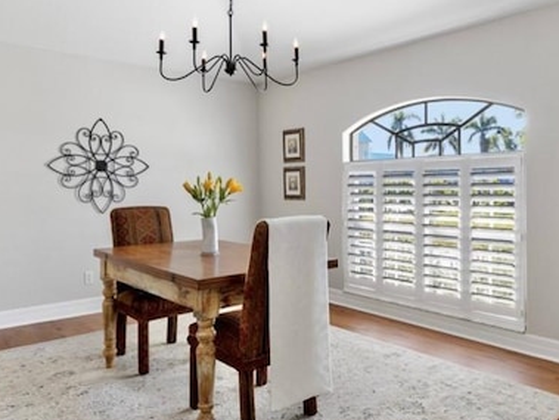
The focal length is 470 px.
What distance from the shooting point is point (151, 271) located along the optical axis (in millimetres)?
2476

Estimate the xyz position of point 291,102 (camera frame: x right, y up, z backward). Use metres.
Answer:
(0.15, 1.24, -5.30)

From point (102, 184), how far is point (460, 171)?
3382 millimetres

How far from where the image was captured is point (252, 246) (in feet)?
7.13

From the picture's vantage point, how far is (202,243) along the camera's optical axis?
3024 millimetres

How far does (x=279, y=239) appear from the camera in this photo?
218 cm

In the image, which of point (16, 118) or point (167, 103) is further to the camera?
point (167, 103)

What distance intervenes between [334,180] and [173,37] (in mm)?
2103

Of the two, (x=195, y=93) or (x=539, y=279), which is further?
(x=195, y=93)

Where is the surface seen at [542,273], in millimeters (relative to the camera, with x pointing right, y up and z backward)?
(1855, -447, -3138)

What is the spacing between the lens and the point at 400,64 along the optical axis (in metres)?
4.05

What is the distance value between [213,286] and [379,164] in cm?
258

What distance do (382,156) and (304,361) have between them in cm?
251

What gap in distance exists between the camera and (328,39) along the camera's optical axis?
13.7 feet

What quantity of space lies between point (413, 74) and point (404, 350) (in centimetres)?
230

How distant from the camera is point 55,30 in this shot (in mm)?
4168

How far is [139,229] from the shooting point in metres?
3.64

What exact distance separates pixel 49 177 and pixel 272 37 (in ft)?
7.98

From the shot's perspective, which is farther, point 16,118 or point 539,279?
point 16,118

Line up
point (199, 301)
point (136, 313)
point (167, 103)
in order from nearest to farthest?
point (199, 301), point (136, 313), point (167, 103)

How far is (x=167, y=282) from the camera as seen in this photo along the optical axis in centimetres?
245

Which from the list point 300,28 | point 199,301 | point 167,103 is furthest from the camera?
point 167,103

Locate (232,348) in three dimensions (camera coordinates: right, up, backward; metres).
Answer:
(-0.21, -0.65, -2.29)
